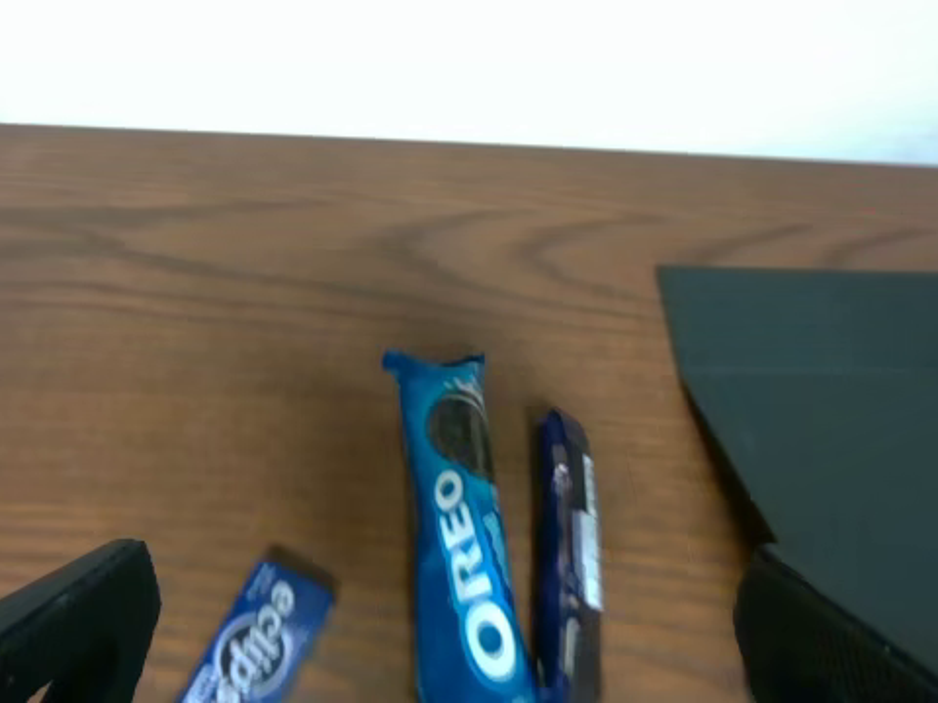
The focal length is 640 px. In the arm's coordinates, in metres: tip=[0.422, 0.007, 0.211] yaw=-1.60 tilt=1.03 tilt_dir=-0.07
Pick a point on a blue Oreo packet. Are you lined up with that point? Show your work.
Blue Oreo packet: pixel (473, 670)
Where the gripper would land, going straight down: (408, 693)
Offset right in the image ~ 0.025 m
Offset up in the image ~ 0.006 m
Image right, in the arm's axes = (cos(yaw), sin(yaw)) = (cos(-1.60), sin(-1.60)) = (-0.029, -1.000)
Image up, in the arm's axes = (-sin(yaw), cos(yaw)) = (1.000, -0.029)
Move = offset right * image right + offset up * image up = 0.025 * (-0.029, -1.000) + 0.006 * (1.000, -0.029) = (0.005, -0.025) m
Goal = tip + move = (0.422, 0.007) + (0.005, -0.025) = (0.427, -0.018) m
Length of the move = sqrt(0.005**2 + (-0.025)**2) = 0.025 m
Lined up (within 0.02 m)? 0.025 >= 0.02, so no
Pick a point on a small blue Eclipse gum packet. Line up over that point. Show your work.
Small blue Eclipse gum packet: pixel (256, 653)
Where the gripper would land, going straight down: (408, 693)
Offset right in the image ~ -0.064 m
Offset up in the image ~ 0.012 m
Image right, in the arm's axes = (cos(yaw), sin(yaw)) = (cos(-1.60), sin(-1.60)) = (-0.029, -1.000)
Image up, in the arm's axes = (-sin(yaw), cos(yaw)) = (1.000, -0.029)
Move = offset right * image right + offset up * image up = -0.064 * (-0.029, -1.000) + 0.012 * (1.000, -0.029) = (0.014, 0.064) m
Goal = tip + move = (0.422, 0.007) + (0.014, 0.064) = (0.436, 0.071) m
Length of the move = sqrt(0.014**2 + 0.064**2) = 0.066 m
Lined up already (within 0.02 m)? 0.066 >= 0.02, so no
